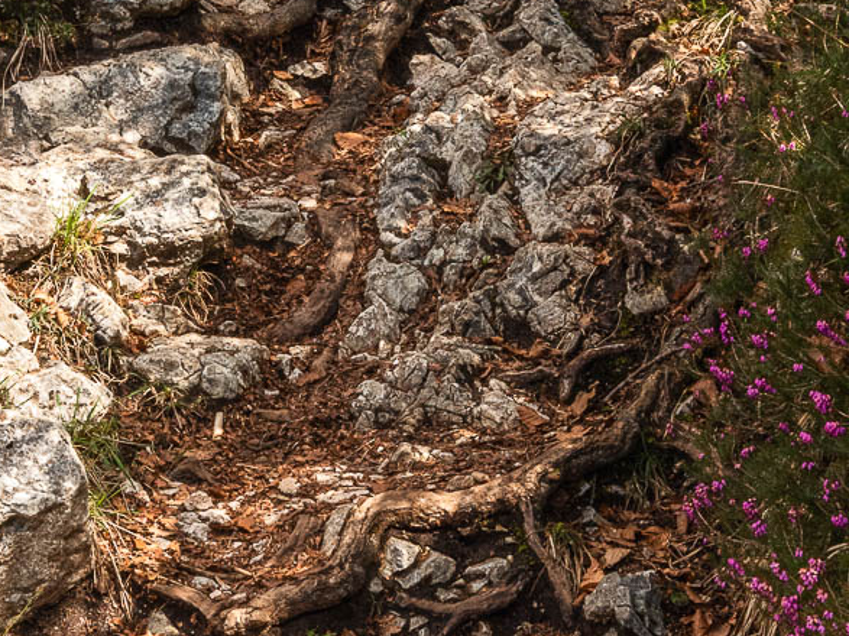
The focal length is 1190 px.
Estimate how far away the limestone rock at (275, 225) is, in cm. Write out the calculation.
Endpoints: (232, 222), (306, 223)
Real span ≈ 37.0 cm
Span in the image = √((306 - 232)² + (223 - 222)²) = 74 px
Depth = focal length × real span / span in the image = 1190 × 37.0 / 74 = 595.0 cm
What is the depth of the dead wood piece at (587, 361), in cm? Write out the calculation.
Endpoints: (559, 399), (634, 339)
Real span ≈ 39.4 cm
Span in the image = √((634 - 559)² + (399 - 339)²) = 96 px
Depth = focal length × real span / span in the image = 1190 × 39.4 / 96 = 488.4 cm
